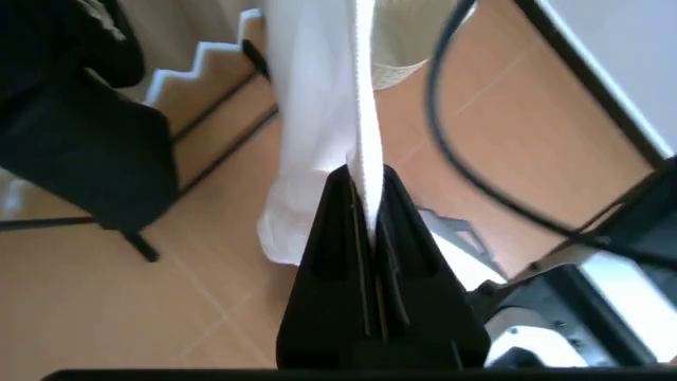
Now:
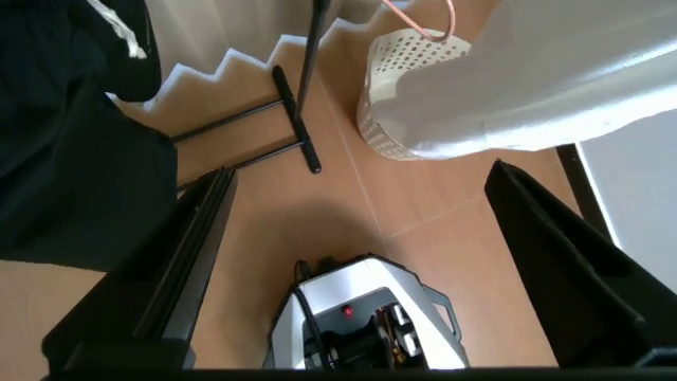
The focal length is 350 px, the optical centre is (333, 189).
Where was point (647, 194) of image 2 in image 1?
[635, 34]
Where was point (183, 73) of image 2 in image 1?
[165, 77]
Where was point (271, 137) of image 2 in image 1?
[262, 107]
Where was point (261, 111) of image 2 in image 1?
[247, 85]
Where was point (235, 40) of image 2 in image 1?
[203, 31]
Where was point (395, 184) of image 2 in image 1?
[390, 114]
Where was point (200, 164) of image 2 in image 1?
[208, 154]
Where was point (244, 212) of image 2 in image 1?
[262, 183]
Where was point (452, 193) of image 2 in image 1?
[446, 105]
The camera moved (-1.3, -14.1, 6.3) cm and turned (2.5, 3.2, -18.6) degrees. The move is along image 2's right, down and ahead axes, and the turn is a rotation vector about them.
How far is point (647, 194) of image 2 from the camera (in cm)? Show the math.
In image 1: (635, 34)
Lens distortion: small
With the camera's turn undone = (635, 34) rotated by (-2.5, -3.2, 18.6) degrees = (628, 153)
Shift in y = 153 - 194 = -41 px
Pixels from centre = 153 - 189 = -36 px
Depth = (focal length · move down - pixels from centre · move ahead) / shift = (350 · (-14.1) - (-36) · 6.3) / (-41) = (-4935 - (-226.8)) / (-41) = -4708.2 / (-41) = 114.8 cm
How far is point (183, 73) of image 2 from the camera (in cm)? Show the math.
In image 1: (165, 77)
Lens distortion: small
With the camera's turn undone = (165, 77) rotated by (-2.5, -3.2, 18.6) degrees = (187, 40)
Shift in y = 40 - 73 = -33 px
Pixels from centre = 40 - 189 = -149 px
Depth = (focal length · move down - pixels from centre · move ahead) / shift = (350 · (-14.1) - (-149) · 6.3) / (-33) = (-4935 - (-938.7)) / (-33) = -3996.3 / (-33) = 121.1 cm
